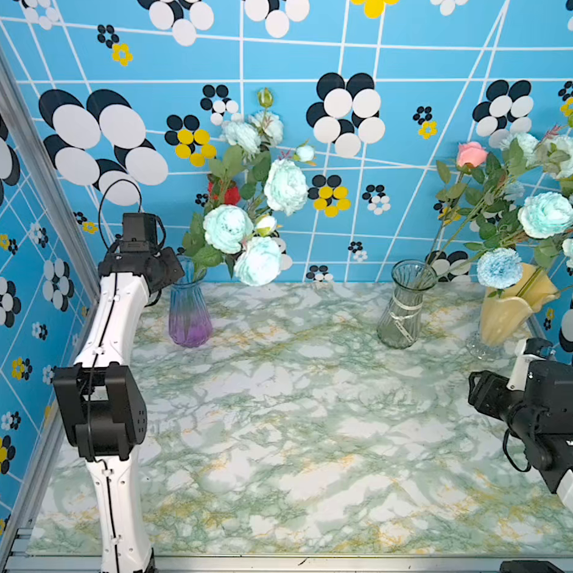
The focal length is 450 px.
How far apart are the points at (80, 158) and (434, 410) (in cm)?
95.5
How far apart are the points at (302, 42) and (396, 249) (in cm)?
54.1
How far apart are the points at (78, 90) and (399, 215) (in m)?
0.742
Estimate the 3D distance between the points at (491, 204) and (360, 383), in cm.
46.5
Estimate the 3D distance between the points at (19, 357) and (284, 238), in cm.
65.7
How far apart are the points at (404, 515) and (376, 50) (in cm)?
86.8
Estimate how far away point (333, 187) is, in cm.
104.2
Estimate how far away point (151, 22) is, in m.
0.783
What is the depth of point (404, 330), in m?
1.045
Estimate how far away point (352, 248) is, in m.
1.171
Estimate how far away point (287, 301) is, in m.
1.217
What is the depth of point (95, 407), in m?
0.607
